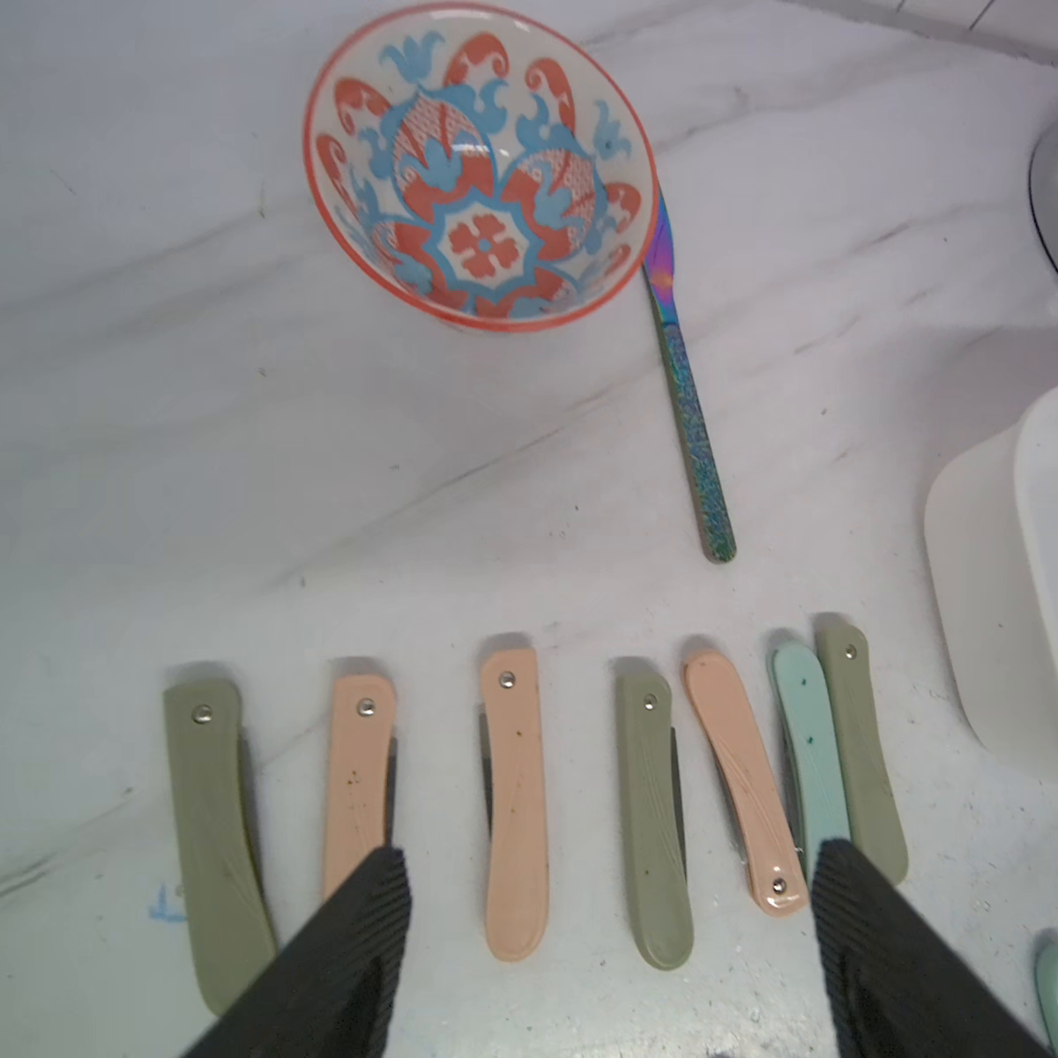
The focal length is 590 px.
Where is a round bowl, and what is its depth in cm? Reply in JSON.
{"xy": [479, 152], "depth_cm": 24.8}
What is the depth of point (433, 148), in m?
0.242
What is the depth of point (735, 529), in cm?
26.1
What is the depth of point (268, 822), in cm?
19.9
